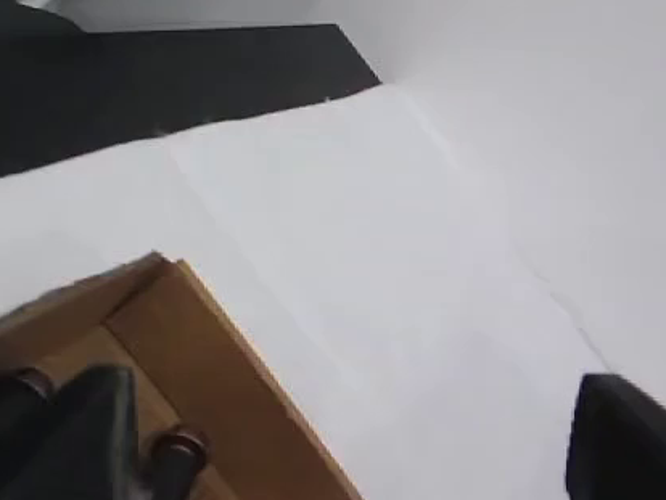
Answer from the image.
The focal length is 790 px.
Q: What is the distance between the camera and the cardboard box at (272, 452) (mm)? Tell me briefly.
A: From where the picture was taken, the cardboard box at (272, 452) is about 293mm away.
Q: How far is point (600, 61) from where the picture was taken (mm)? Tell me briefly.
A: From where the picture was taken, point (600, 61) is about 653mm away.
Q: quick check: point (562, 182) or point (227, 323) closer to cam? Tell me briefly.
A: Comparing how far point (562, 182) and point (227, 323) are from the camera, the nearer is point (227, 323).
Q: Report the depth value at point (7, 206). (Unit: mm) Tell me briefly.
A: Relative to the camera, point (7, 206) sits at a depth of 300mm.
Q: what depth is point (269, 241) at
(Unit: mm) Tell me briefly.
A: Point (269, 241) sits 424mm from the camera.
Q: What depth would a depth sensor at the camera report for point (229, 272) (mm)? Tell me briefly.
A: Point (229, 272) sits 381mm from the camera.
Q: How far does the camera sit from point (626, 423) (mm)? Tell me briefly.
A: The camera is separated from point (626, 423) by 100mm.
